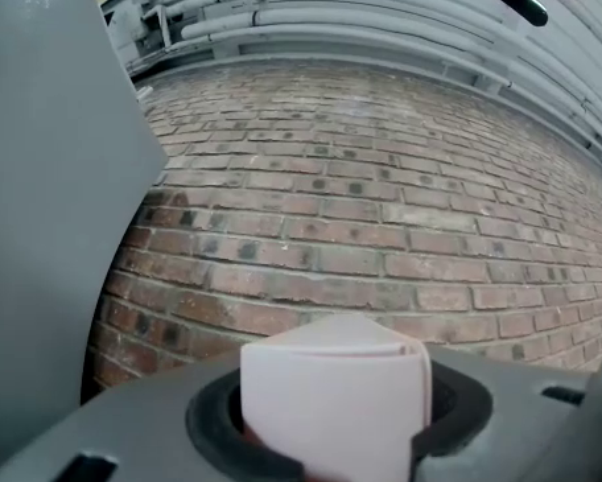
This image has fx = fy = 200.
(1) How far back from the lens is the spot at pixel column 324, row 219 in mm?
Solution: 392
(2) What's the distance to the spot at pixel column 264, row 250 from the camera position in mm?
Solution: 371
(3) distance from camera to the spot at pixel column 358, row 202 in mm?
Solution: 405
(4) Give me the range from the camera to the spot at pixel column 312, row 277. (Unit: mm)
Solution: 338
